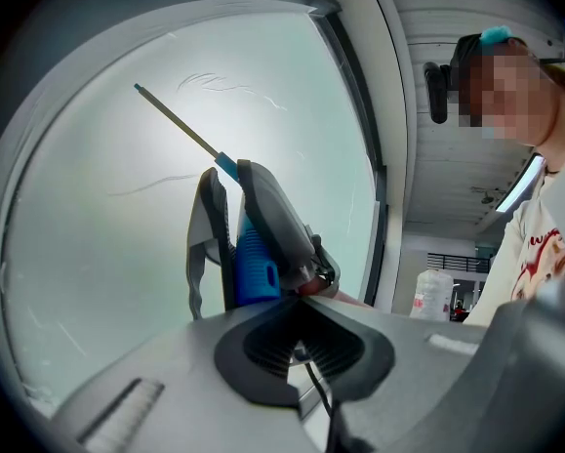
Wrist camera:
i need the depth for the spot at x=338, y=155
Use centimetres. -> 50.4
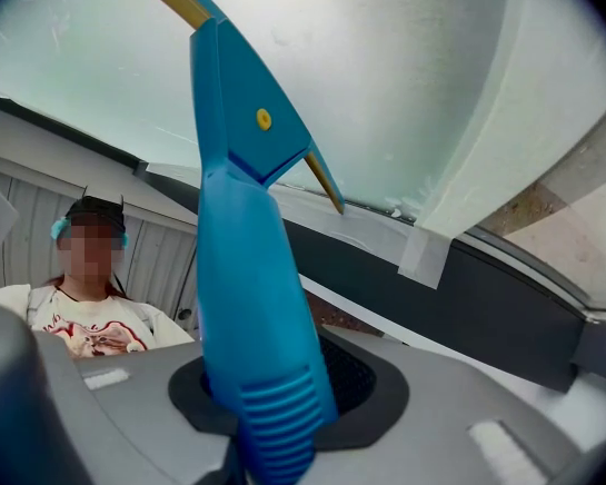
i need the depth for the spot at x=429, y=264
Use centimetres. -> 16.4
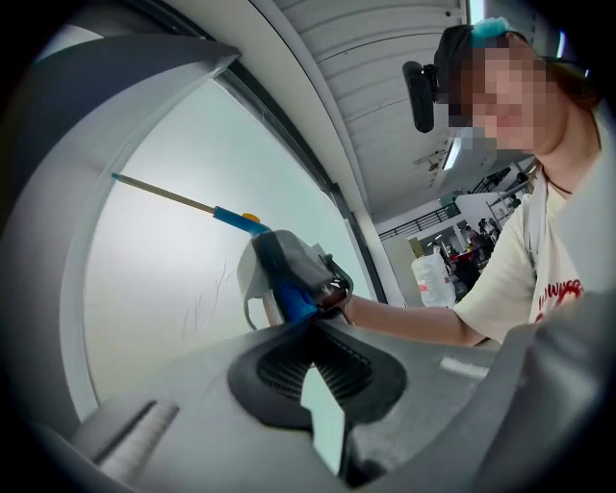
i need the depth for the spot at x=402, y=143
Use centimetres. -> 154.9
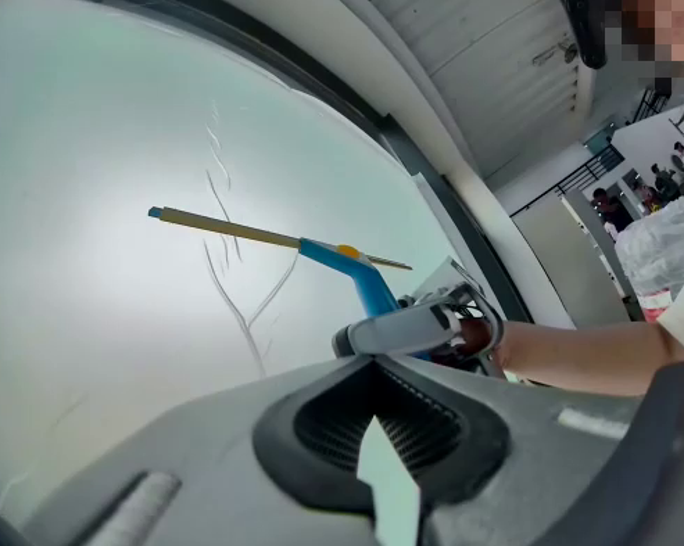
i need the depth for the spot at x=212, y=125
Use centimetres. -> 21.3
